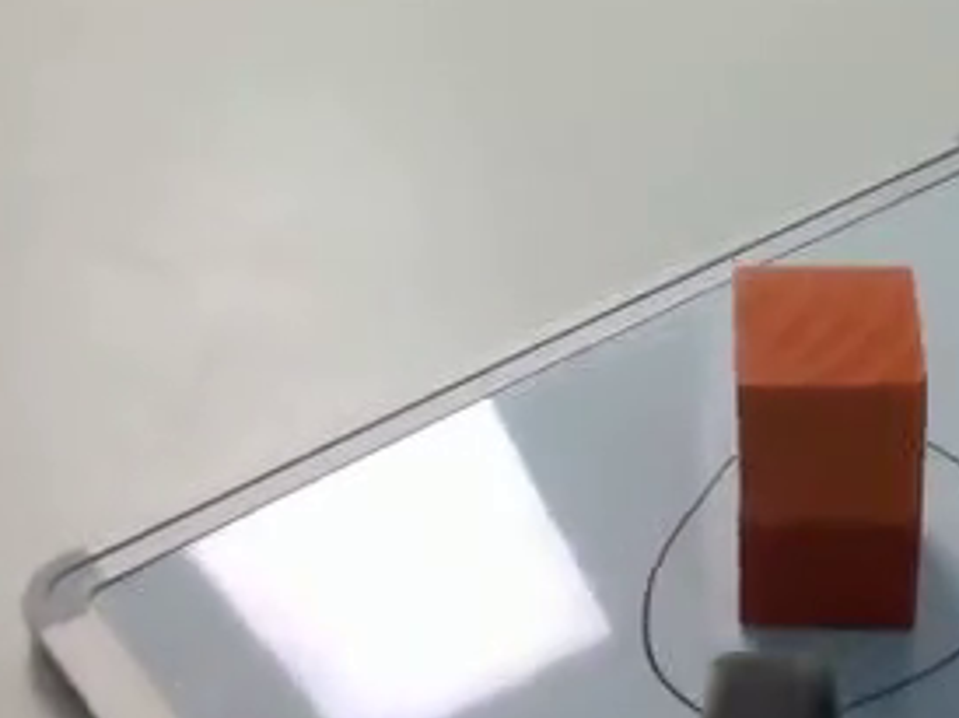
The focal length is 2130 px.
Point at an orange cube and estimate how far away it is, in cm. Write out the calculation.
Pixel: (831, 380)
Edges: (736, 450), (925, 450)
Size in pixels = 925 - 736 = 189 px
True size ≈ 4.9 cm
Depth = focal length * true size / size in pixels = 2130 * 4.9 / 189 = 55.2 cm
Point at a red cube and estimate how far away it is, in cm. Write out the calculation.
Pixel: (831, 569)
Edges: (736, 450), (925, 450)
Size in pixels = 925 - 736 = 189 px
True size ≈ 4.9 cm
Depth = focal length * true size / size in pixels = 2130 * 4.9 / 189 = 55.2 cm
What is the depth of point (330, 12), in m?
0.877
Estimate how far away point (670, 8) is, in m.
0.887
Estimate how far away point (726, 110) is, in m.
0.826
